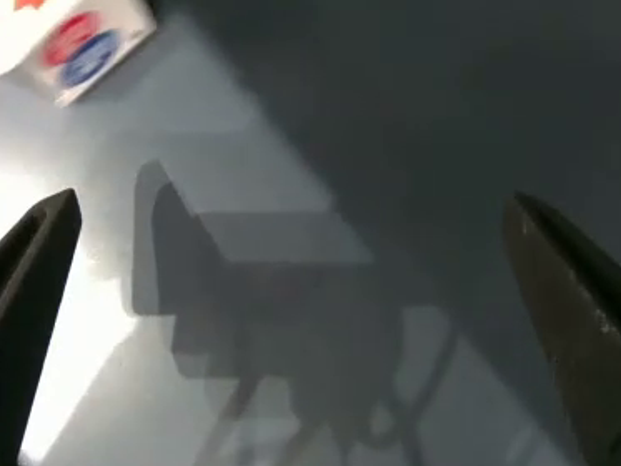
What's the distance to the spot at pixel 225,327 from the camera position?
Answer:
18.1 centimeters.
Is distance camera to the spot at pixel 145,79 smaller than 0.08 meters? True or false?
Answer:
False.
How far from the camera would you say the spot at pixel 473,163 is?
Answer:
20.4 centimeters.
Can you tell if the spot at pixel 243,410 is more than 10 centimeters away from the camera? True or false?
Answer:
True.
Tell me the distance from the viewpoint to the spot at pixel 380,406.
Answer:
19.6 centimeters.
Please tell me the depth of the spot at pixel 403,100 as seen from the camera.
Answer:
19.7 centimeters.
